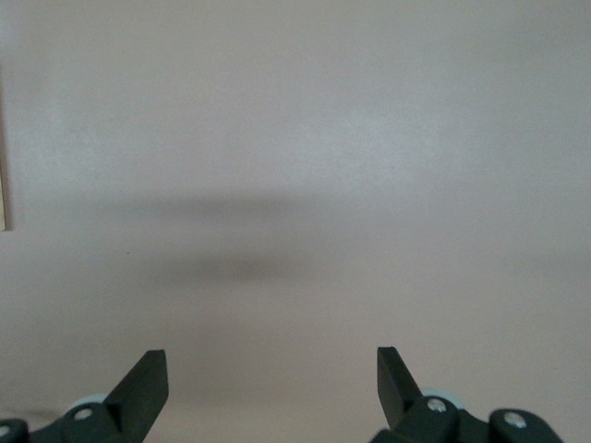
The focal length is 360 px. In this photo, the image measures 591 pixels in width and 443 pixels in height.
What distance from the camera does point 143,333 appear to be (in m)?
0.555

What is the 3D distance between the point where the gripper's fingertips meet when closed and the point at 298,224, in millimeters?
368

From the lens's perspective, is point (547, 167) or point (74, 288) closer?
point (547, 167)

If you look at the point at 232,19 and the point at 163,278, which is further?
the point at 163,278

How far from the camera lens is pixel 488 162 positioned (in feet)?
1.662

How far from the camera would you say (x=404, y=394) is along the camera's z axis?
114 millimetres

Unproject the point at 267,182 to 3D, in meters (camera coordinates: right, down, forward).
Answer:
(-0.044, -0.059, 0.520)

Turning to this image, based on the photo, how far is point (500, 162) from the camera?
1.661 feet

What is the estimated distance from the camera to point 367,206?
1.707 ft

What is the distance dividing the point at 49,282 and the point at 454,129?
0.649 m

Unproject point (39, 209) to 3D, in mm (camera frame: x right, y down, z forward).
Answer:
(-390, -21, 534)

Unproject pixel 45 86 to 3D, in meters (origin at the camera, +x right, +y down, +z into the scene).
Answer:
(-0.363, -0.197, 0.510)

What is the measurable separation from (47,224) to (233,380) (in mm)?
372

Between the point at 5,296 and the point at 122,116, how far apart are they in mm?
340

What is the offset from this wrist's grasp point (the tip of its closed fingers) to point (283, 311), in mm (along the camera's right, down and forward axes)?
(-12, 75, 380)

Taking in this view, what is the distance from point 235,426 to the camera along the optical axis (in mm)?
569

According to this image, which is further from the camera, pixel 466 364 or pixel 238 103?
pixel 466 364

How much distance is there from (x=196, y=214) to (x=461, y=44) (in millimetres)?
443

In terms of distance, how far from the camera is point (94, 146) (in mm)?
519

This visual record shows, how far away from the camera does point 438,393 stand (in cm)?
55.3

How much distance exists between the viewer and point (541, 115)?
49.6 cm

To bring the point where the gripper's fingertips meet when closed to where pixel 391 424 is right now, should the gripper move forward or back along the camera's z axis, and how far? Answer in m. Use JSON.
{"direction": "back", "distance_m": 0.033}

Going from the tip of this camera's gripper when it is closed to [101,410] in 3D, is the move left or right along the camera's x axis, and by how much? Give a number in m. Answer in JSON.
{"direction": "left", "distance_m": 0.049}

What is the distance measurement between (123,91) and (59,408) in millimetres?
512

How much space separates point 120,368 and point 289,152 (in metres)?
0.430
